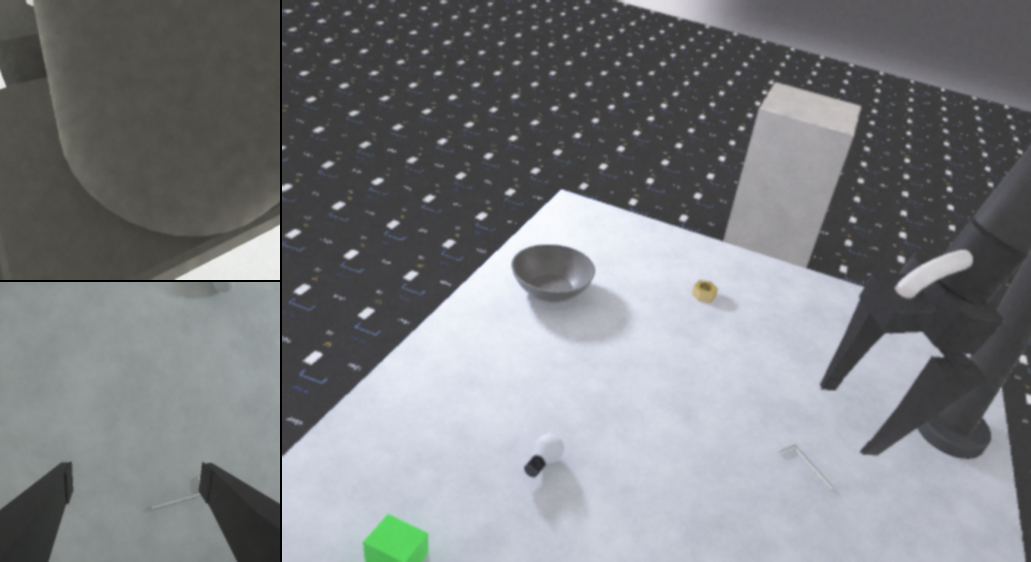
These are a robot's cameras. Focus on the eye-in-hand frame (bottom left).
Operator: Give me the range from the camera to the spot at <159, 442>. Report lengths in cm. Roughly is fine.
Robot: 32
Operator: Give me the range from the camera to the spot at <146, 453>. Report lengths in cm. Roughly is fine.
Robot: 31
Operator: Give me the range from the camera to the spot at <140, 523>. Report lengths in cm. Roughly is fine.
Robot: 31
